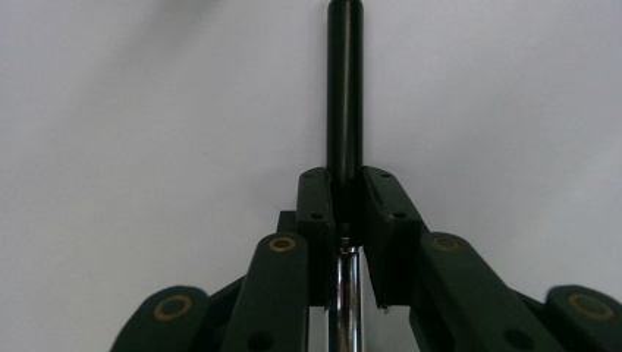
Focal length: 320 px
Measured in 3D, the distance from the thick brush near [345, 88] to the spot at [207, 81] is 53 mm.
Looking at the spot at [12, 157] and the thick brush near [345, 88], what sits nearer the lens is the thick brush near [345, 88].
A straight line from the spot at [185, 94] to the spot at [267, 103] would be 29 mm long.
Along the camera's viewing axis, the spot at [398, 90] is 109 mm out.
